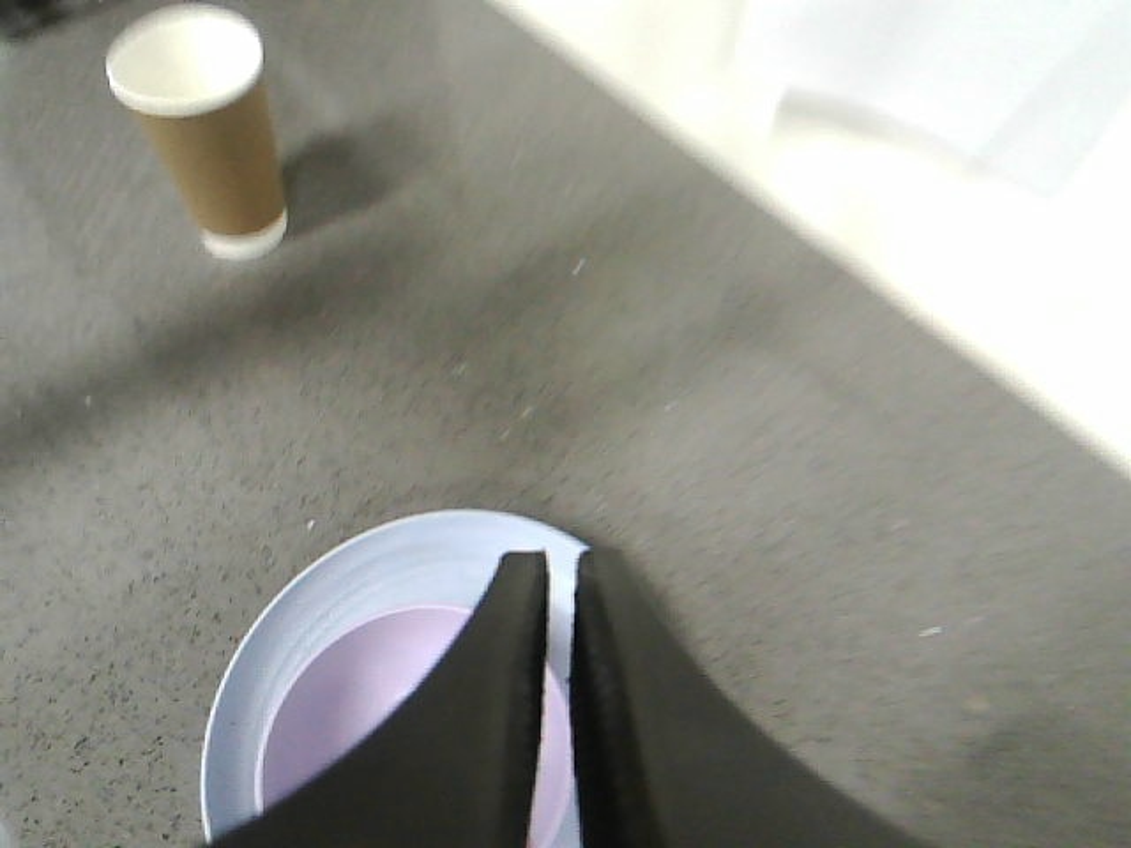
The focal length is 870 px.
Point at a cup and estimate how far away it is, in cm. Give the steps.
Pixel: (186, 62)
Endpoints: (161, 160), (266, 97)
Size in pixels = sqrt((266 - 161)**2 + (160 - 97)**2) = 122 px
Actual size ~ 7.2 cm
Depth = focal length * actual size / size in pixels = 870 * 7.2 / 122 = 51.3 cm
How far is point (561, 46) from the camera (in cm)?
74.1
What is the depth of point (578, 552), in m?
0.450
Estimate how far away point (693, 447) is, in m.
0.525
